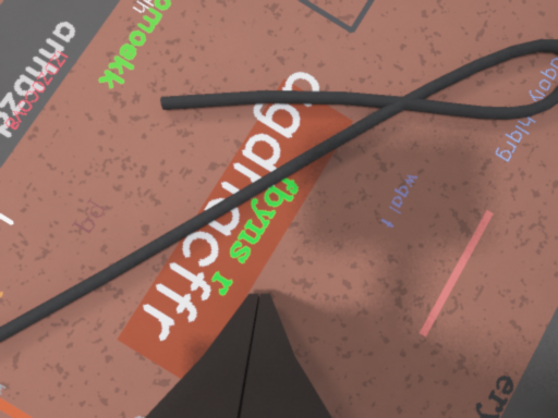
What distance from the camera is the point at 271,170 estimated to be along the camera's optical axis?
0.431 feet

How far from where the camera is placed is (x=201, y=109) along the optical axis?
0.433 feet

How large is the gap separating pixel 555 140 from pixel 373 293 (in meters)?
0.107

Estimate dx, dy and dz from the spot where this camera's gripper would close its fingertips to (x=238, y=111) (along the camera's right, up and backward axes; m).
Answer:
(-0.010, 0.080, -0.008)

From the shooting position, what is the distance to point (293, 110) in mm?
134

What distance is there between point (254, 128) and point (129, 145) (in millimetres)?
53

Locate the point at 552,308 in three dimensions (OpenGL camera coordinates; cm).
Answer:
(11.7, -4.3, -13.2)

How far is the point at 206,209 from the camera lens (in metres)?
0.126

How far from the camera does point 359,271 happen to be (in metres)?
0.130

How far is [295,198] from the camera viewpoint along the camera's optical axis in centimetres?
13.1

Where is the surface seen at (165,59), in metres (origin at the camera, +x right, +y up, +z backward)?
(-0.049, 0.064, -0.133)

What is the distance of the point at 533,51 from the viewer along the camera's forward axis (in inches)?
5.37

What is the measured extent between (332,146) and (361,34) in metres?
0.054

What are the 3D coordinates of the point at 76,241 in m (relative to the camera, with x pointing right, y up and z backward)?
(-0.082, -0.013, -0.126)

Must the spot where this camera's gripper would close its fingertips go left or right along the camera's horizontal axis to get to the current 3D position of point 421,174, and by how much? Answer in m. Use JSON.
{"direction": "right", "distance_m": 0.069}

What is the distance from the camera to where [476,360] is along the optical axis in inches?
5.09

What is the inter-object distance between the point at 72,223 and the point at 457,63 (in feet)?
0.588

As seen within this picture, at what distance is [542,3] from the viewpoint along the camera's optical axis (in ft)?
0.467

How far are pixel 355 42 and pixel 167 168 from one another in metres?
0.099

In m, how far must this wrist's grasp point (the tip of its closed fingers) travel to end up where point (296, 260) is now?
0.023

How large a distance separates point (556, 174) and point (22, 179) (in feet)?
0.748
